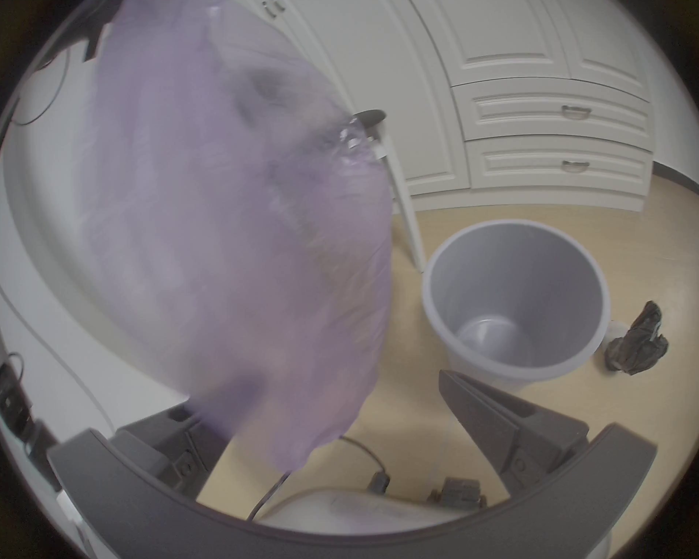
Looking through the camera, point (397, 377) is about 37.9 cm away.
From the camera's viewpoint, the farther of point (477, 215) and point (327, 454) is point (477, 215).
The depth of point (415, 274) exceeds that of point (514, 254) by 31.6 cm.
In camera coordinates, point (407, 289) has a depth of 53.4 cm.
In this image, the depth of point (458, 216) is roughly 65.6 cm.
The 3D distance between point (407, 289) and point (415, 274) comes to 6.0 cm.
